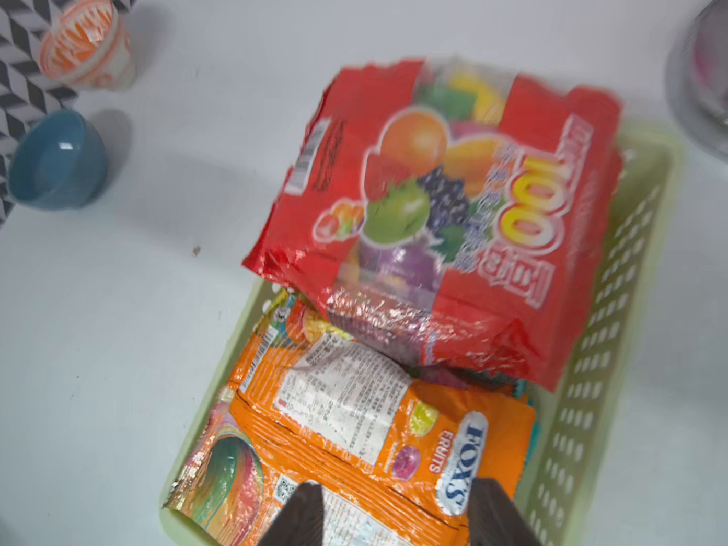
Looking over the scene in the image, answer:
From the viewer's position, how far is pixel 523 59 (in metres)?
0.323

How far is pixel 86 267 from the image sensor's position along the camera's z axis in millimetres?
400

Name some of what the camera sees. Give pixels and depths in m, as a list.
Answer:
- red bag (443, 226): 0.170 m

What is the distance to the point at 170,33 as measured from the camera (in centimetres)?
48.7

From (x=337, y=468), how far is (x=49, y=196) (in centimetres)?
41.8

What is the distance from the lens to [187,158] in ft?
1.318

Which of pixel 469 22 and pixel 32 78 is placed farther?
pixel 32 78

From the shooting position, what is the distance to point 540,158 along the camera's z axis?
17.3 centimetres

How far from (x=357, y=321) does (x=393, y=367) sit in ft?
0.110

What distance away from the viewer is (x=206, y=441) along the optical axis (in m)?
0.216

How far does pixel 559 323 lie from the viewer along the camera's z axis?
157 millimetres

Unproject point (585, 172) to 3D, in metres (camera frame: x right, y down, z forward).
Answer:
(0.109, -0.046, 0.172)

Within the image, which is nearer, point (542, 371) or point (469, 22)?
point (542, 371)

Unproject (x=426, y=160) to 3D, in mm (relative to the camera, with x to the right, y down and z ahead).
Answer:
(33, -55, 186)

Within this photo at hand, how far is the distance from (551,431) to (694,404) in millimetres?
87

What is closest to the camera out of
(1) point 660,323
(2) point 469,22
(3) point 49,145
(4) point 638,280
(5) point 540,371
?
(5) point 540,371

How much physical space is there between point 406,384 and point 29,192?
0.502m

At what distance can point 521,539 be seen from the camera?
66 mm
